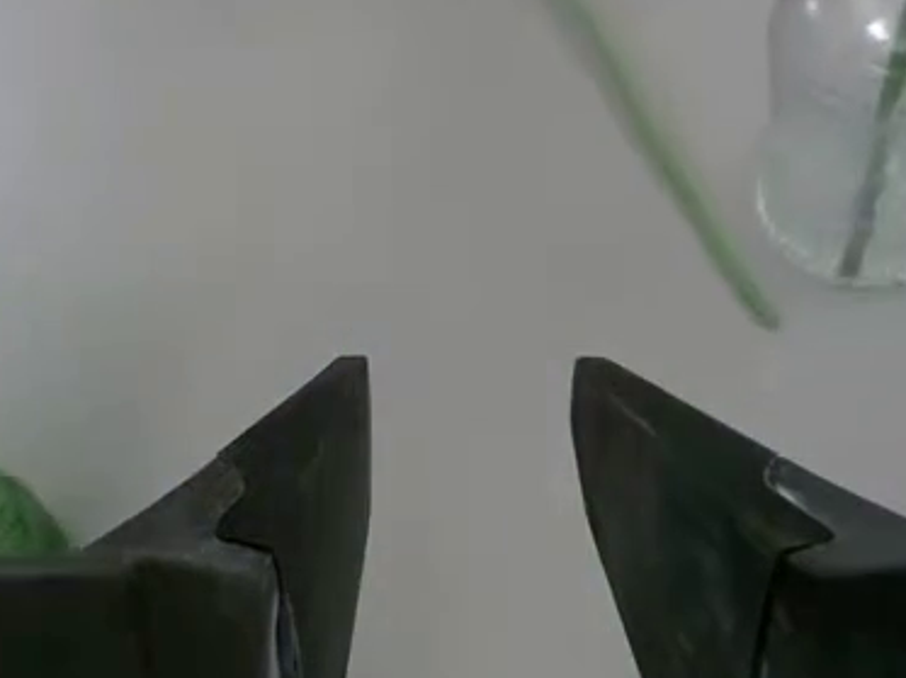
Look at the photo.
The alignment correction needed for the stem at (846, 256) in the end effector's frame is 123 mm to the right and 23 mm down.
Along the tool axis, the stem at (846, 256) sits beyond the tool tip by 123 mm.
